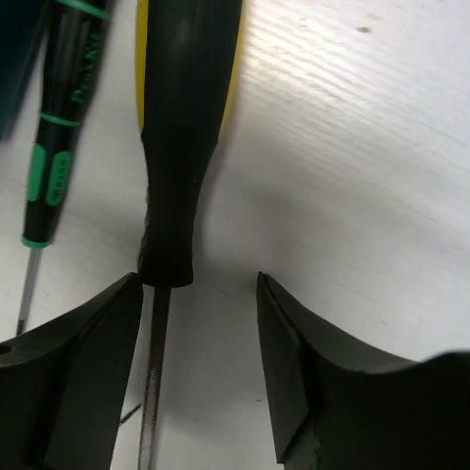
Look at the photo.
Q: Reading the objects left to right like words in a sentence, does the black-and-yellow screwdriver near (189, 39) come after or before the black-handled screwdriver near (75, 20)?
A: After
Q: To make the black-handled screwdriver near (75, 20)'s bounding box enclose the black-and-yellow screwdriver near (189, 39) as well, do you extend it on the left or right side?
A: Right
